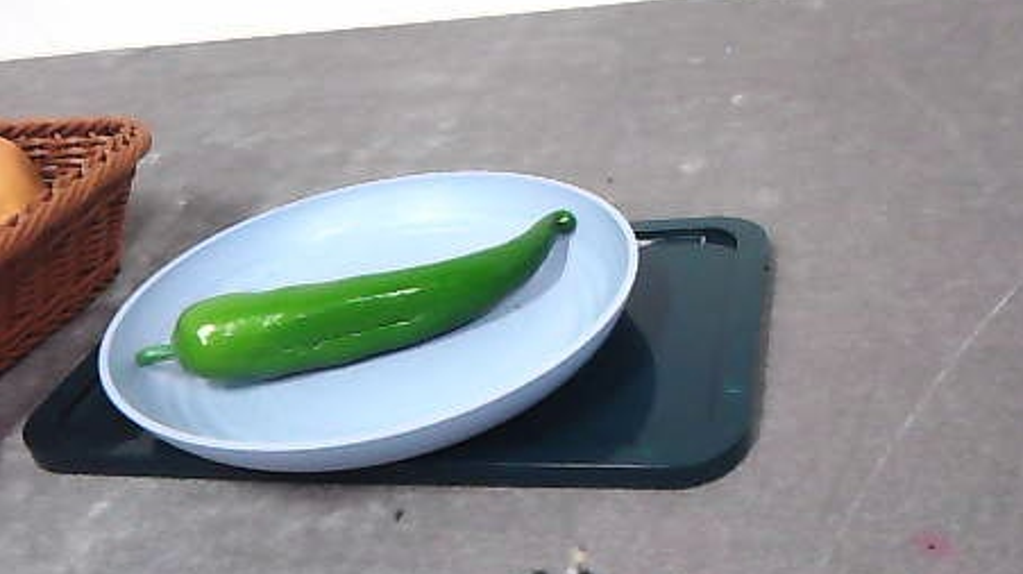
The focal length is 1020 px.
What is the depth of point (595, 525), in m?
0.308
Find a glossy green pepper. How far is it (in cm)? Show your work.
Pixel: (307, 325)
Opposite edges: (142, 364), (540, 265)
Size in the image = sqrt((540 - 142)^2 + (364 - 265)^2) = 410 px
Real size ≈ 15.4 cm
Distance from the camera = focal length * real size / size in the image = 1020 * 15.4 / 410 = 38.3 cm
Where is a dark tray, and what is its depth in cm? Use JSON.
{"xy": [661, 409], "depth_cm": 34.2}
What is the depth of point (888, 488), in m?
0.301
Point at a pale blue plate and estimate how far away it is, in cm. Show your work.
Pixel: (398, 404)
Opposite edges: (102, 387), (636, 261)
Size in the image = sqrt((636 - 102)^2 + (387 - 261)^2) = 549 px
Real size ≈ 19.1 cm
Distance from the camera = focal length * real size / size in the image = 1020 * 19.1 / 549 = 35.5 cm
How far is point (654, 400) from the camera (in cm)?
34.8
